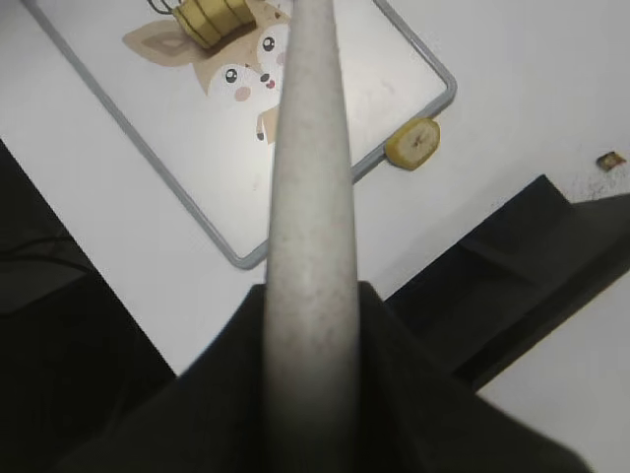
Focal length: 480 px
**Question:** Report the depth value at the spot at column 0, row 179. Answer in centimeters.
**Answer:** approx. 104.8cm

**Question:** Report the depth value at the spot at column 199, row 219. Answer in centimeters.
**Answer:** approx. 38.6cm

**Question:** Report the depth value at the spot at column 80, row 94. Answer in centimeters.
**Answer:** approx. 40.3cm

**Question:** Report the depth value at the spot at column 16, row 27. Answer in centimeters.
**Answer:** approx. 41.1cm

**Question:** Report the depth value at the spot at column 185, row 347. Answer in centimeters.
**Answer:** approx. 38.8cm

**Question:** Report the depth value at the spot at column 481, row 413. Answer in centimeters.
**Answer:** approx. 6.7cm

